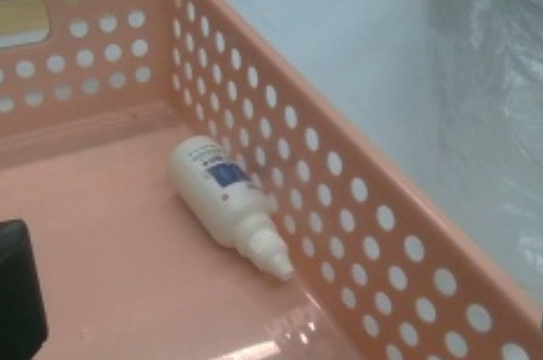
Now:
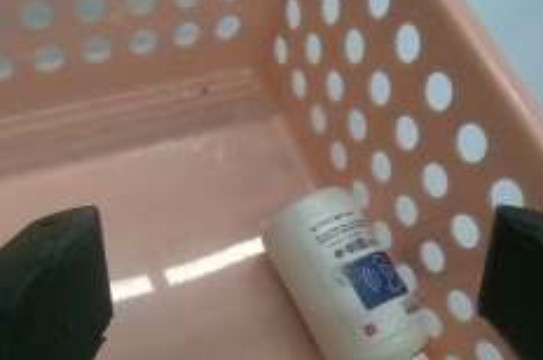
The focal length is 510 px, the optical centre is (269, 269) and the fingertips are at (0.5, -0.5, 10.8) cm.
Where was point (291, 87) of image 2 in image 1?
[185, 101]
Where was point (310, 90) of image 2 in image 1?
[192, 97]
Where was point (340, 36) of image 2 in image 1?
[196, 56]
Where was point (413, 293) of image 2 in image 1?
[261, 189]
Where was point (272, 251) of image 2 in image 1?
[173, 182]
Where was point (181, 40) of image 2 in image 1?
[114, 84]
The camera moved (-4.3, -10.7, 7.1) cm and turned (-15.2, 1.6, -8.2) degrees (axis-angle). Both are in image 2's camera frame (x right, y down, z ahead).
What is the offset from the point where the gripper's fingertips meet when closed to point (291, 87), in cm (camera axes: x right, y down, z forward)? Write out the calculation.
In image 1: (185, 101)
Lens distortion: small
Without the rotation = (185, 101) rotated by (15.2, -1.6, 8.2) degrees = (196, -82)
Disparity in y = -82 - 87 = -169 px
Pixels from centre = -82 - 269 = -351 px
Depth = (focal length · move down - pixels from centre · move ahead) / disparity = (510 · (-10.7) - (-351) · 7.1) / (-169) = (-5457 - (-2492.1)) / (-169) = -2964.9 / (-169) = 17.5 cm
Right of the camera = (x - centre x) · depth / focal length = (291 - 269) · 17.5 / 510 = 0.8 cm
Down from the camera = (y - centre y) · depth / focal length = (87 - 269) · 17.5 / 510 = -6.2 cm
Offset = (right, down, depth) - fingertips = (0.8, -6.2, 17.5) - (0.5, -0.5, 10.8) = (0.3, -5.7, 6.7) cm
Between the fingers? no
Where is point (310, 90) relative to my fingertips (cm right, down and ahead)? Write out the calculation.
In image 1: (192, 97)
Lens distortion: small
Without the rotation = (192, 97) rotated by (15.2, -1.6, 8.2) degrees = (205, -86)
Disparity in y = -86 - 90 = -176 px
Pixels from centre = -86 - 269 = -355 px
Depth = (focal length · move down - pixels from centre · move ahead) / disparity = (510 · (-10.7) - (-355) · 7.1) / (-176) = (-5457 - (-2520.5)) / (-176) = -2936.5 / (-176) = 16.7 cm
Right of the camera = (x - centre x) · depth / focal length = (310 - 269) · 16.7 / 510 = 1.3 cm
Down from the camera = (y - centre y) · depth / focal length = (90 - 269) · 16.7 / 510 = -5.9 cm
Offset = (right, down, depth) - fingertips = (1.3, -5.9, 16.7) - (0.5, -0.5, 10.8) = (0.8, -5.4, 5.9) cm
Between the fingers? no
